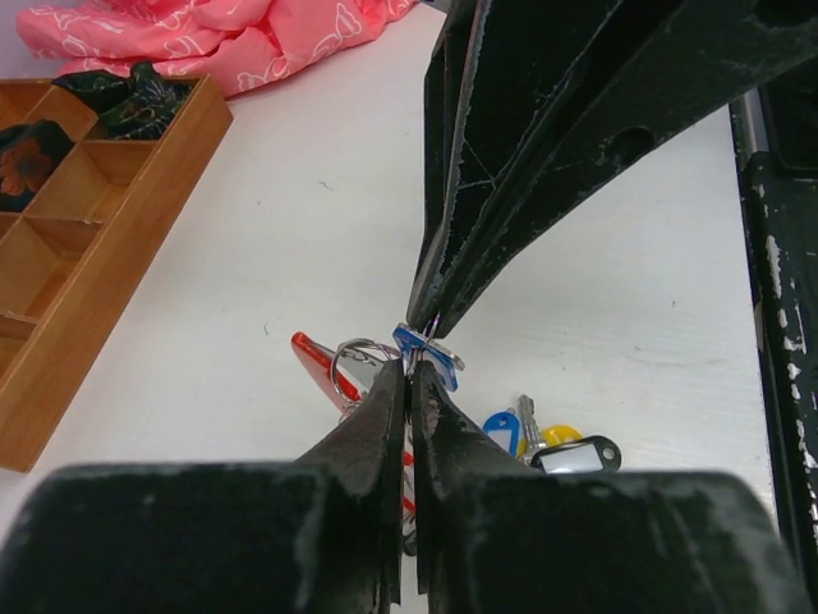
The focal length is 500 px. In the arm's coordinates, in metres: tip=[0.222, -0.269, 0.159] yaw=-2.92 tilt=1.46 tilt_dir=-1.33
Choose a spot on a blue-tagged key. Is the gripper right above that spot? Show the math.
Blue-tagged key: at (501, 427)
Going straight down, the gripper lands at: (408, 370)
Offset right in the image ≈ 0.022 m
Offset up in the image ≈ 0.029 m, after correcting for the viewing angle (in raw pixels, the point is below the landing spot)
Image right, in the arm's axes = (cos(yaw), sin(yaw)) = (cos(-2.92), sin(-2.92)) = (-0.976, -0.220)
Image up, in the arm's axes = (-sin(yaw), cos(yaw)) = (0.220, -0.976)
Move = offset right · image right + offset up · image up = 0.022 · (-0.976, -0.220) + 0.029 · (0.220, -0.976) = (-0.015, -0.033) m
New position = tip + move = (0.222, -0.269) + (-0.015, -0.033) = (0.207, -0.302) m
Length of the move = √((-0.015)² + (-0.033)²) = 0.036 m
Lined up (within 0.02 m)? 0.036 ≥ 0.02, so no
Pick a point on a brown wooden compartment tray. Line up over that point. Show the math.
Brown wooden compartment tray: at (106, 252)
Going straight down, the gripper lands at: (408, 370)
Offset right in the image ≈ -0.243 m
Offset up in the image ≈ 0.162 m
Image right, in the arm's axes = (cos(yaw), sin(yaw)) = (cos(-2.92), sin(-2.92)) = (-0.976, -0.220)
Image up, in the arm's axes = (-sin(yaw), cos(yaw)) = (0.220, -0.976)
Move = offset right · image right + offset up · image up = -0.243 · (-0.976, -0.220) + 0.162 · (0.220, -0.976) = (0.273, -0.105) m
New position = tip + move = (0.222, -0.269) + (0.273, -0.105) = (0.495, -0.374) m
Length of the move = √(0.273² + (-0.105)²) = 0.292 m
Lined up before moving (within 0.02 m)? 0.292 ≥ 0.02, so no
